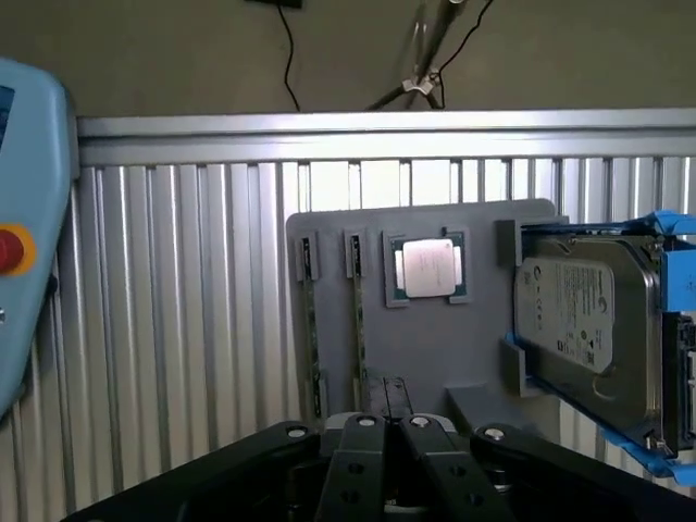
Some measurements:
camera to the silver chip @ (427, 269) distance pls approximately 318 millimetres
camera to point (353, 447) distance pls approximately 94 millimetres
camera to point (551, 327) distance pls approximately 272 millimetres
camera to the twin stick @ (308, 314) distance pls approximately 331 millimetres
camera to the ram @ (357, 314) distance pls approximately 330 millimetres
camera to point (564, 212) distance pls approximately 336 millimetres
What's the camera's distance to point (246, 85)? approximately 1121 millimetres
